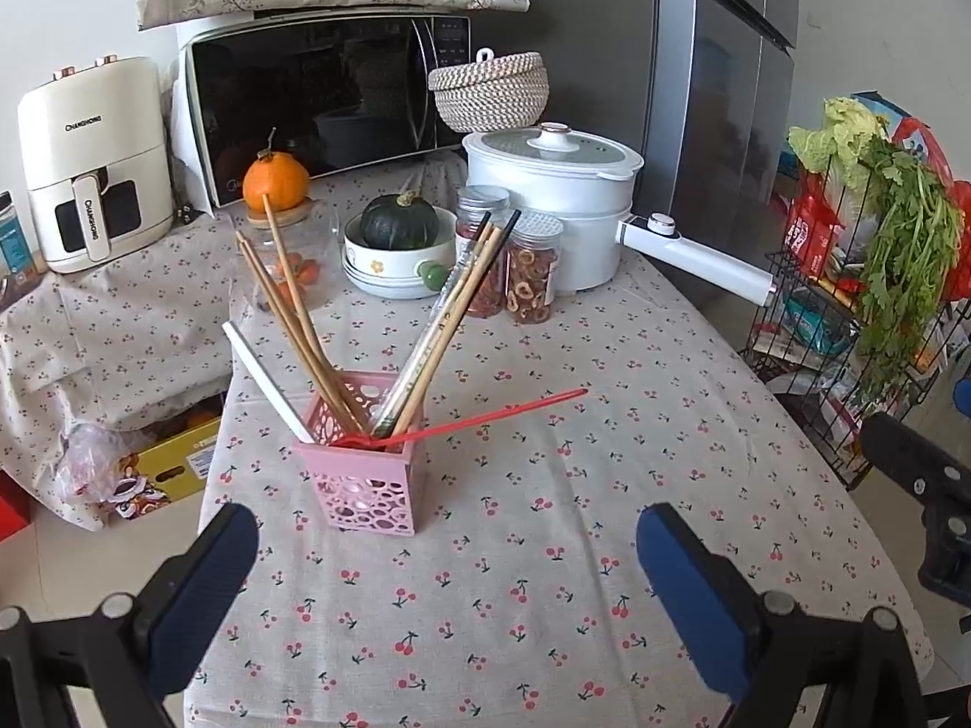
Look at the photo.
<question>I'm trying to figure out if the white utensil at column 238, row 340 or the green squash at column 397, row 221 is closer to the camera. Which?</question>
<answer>the white utensil</answer>
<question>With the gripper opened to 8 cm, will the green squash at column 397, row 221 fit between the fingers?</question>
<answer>no</answer>
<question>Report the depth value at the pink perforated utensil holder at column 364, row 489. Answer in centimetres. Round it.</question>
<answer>I'd estimate 29 cm.</answer>
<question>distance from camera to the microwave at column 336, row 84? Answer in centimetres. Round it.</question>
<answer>Its depth is about 54 cm.</answer>
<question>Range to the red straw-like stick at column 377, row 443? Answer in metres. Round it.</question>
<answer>0.27 m, roughly.</answer>
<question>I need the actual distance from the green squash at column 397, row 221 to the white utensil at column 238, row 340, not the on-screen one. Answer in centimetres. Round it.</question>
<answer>They're about 34 cm apart.</answer>
